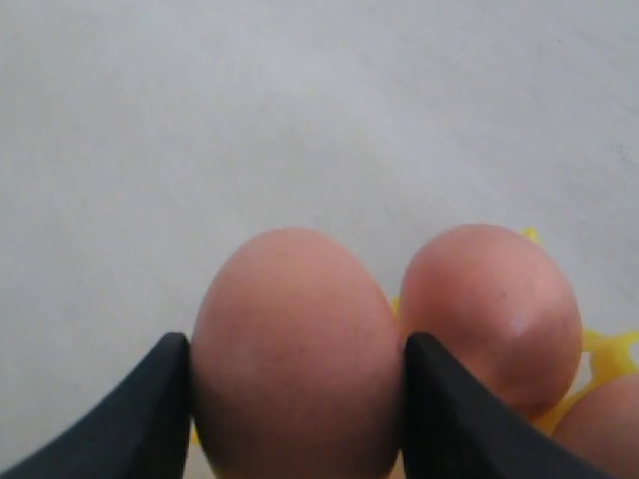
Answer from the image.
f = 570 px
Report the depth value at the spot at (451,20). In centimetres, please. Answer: 32.1 cm
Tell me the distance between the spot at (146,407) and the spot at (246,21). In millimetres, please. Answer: 304 mm
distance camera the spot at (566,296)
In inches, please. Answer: 5.2 in
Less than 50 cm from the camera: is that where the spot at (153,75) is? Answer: yes
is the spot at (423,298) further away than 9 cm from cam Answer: yes
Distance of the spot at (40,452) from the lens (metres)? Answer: 0.076 m
